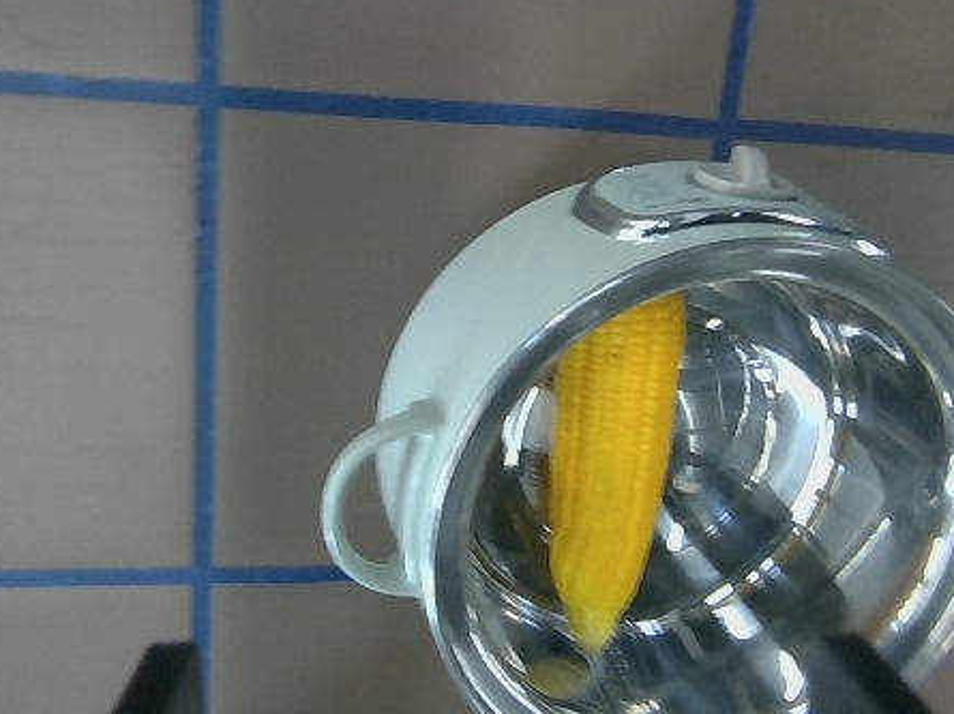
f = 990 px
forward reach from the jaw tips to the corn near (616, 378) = 24.0 cm
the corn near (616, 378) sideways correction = right by 6.6 cm
